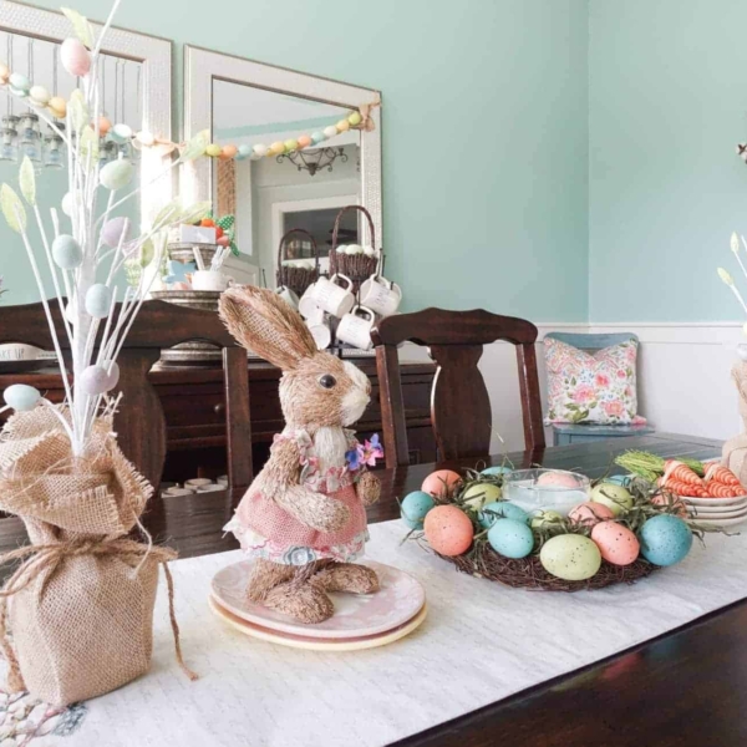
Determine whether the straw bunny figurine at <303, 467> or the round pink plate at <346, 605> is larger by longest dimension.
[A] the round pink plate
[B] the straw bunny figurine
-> [B]
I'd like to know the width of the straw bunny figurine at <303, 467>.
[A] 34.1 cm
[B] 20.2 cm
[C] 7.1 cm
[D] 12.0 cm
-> [D]
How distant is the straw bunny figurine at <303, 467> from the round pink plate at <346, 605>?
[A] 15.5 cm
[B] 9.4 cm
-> [A]
